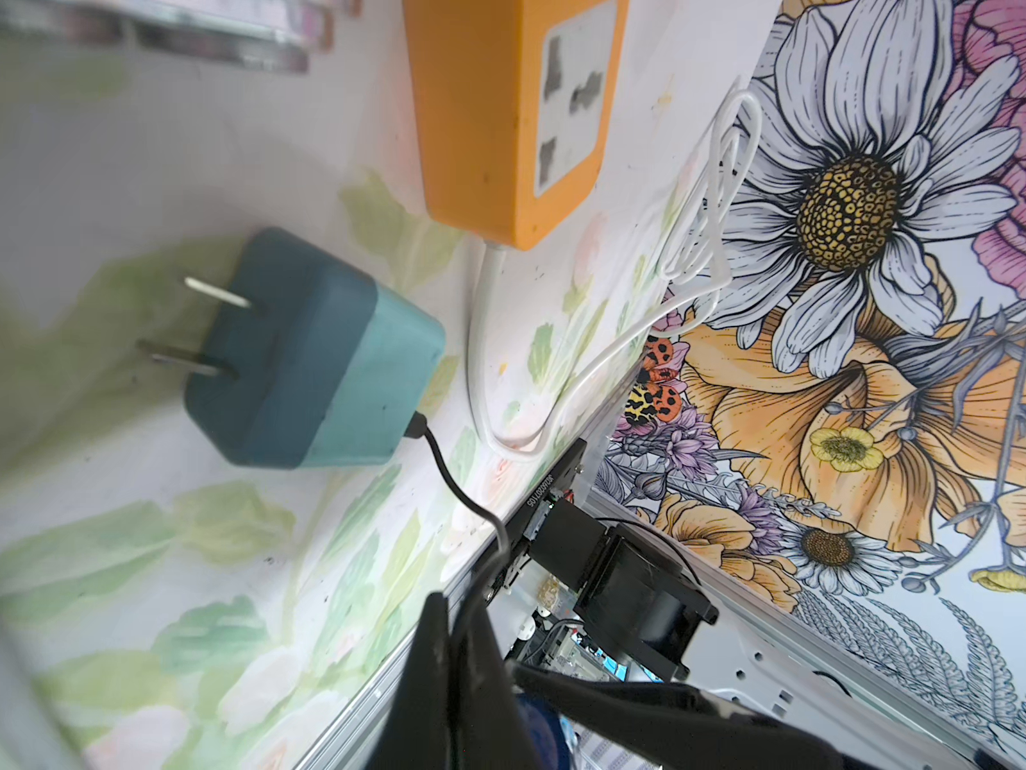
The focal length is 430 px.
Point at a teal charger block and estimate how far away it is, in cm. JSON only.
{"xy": [331, 354], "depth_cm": 8.6}
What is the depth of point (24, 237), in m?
0.061
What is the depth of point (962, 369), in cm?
42.9
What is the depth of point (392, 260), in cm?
12.0
